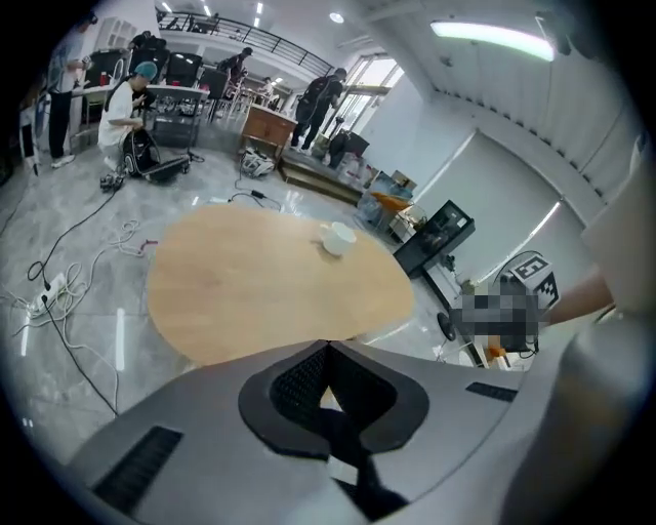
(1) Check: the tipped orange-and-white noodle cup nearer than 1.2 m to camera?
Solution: Not visible
(2) how much deeper in the frame is pixel 271,173 than pixel 201,331
Solution: Roughly 1.82 m
(3) Measure how far pixel 313,130 and the white cup at 336,239 are from each other.
Solution: Roughly 3.30 m
(4) Pixel 456,149 is how far from the camera?
Solution: Roughly 1.95 m
